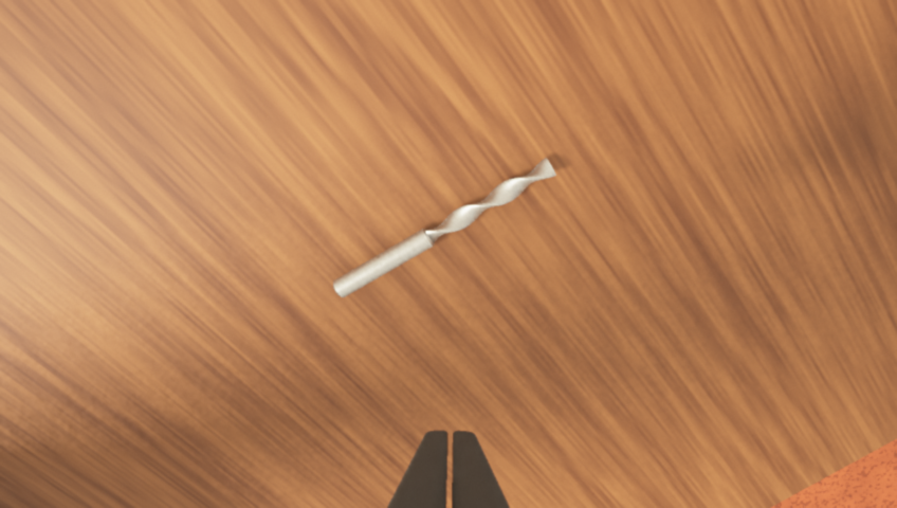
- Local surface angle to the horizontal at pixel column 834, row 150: 0 degrees
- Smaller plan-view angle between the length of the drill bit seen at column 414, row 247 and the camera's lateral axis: 31 degrees
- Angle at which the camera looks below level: 67 degrees
